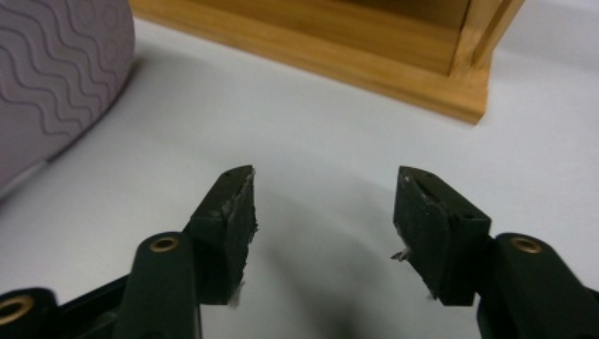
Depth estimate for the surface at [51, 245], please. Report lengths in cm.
Maybe 12 centimetres.

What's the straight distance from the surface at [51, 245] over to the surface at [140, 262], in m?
Somewhere around 0.08 metres.

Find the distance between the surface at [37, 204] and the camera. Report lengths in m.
Roughly 0.13 metres.

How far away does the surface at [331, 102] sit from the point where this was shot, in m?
0.17 metres or so.

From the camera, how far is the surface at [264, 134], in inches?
Close to 6 inches.

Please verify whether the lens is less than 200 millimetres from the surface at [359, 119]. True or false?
true

